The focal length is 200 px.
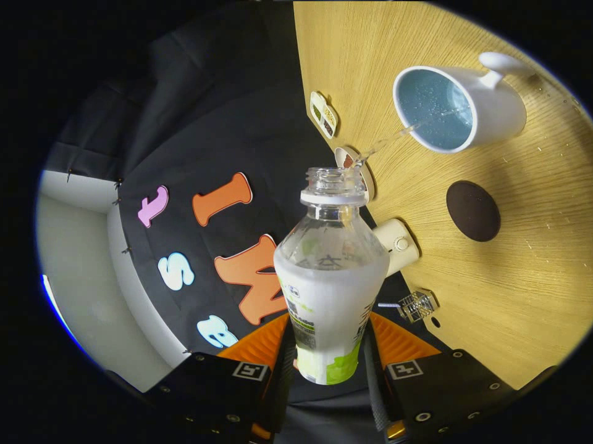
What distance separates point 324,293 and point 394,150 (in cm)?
34.3

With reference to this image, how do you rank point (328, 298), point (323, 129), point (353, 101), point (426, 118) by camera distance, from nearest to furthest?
1. point (328, 298)
2. point (426, 118)
3. point (353, 101)
4. point (323, 129)

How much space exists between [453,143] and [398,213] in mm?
353

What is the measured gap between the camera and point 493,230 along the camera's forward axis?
166 mm

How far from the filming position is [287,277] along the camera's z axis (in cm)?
8.9

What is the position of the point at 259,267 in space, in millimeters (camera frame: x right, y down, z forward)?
(-146, 198, 759)

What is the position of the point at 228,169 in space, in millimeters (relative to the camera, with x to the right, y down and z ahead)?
(-305, -262, 837)

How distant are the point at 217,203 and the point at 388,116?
0.749 m

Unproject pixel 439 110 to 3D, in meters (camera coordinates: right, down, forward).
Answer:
(0.120, -0.119, 0.119)

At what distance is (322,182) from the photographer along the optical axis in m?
0.092

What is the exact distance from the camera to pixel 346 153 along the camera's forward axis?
0.530m

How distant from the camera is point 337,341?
98 millimetres

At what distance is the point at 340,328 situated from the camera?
0.092 metres

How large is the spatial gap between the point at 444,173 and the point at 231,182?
2.563 ft

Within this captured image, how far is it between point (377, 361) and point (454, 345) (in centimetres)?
61.9

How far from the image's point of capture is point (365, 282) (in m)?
0.081

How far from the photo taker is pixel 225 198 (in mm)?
823

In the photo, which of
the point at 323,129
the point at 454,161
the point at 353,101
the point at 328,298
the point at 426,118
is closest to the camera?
the point at 328,298

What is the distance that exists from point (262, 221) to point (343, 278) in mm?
723

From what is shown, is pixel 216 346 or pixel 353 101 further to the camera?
pixel 216 346

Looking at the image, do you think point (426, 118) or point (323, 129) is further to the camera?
point (323, 129)

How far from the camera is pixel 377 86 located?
242mm

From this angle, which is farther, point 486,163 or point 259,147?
point 259,147
